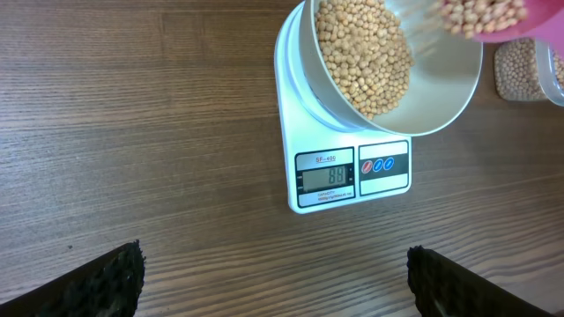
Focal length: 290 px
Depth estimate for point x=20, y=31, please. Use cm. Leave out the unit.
22.2
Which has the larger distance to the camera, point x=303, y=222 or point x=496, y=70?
point x=496, y=70
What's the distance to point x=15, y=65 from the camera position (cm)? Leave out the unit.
22.1
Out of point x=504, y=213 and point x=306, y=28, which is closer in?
point x=306, y=28
